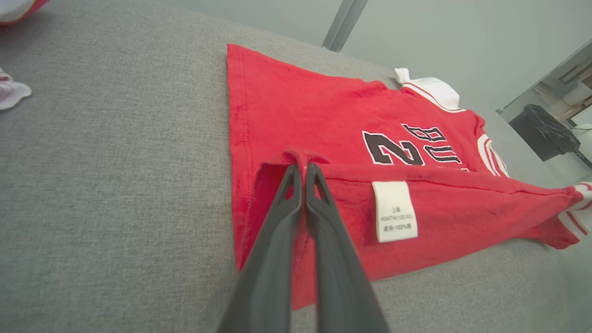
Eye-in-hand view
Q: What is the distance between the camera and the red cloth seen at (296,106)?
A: The red cloth seen at (296,106) has a depth from the camera of 241 mm.
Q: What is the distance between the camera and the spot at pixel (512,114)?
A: The spot at pixel (512,114) has a depth from the camera of 1085 mm.
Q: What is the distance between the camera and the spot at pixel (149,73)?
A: The spot at pixel (149,73) has a depth from the camera of 202 mm.
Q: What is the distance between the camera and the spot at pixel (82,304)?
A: The spot at pixel (82,304) has a depth from the camera of 108 mm.
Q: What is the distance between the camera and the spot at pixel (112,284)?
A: The spot at pixel (112,284) has a depth from the camera of 116 mm.
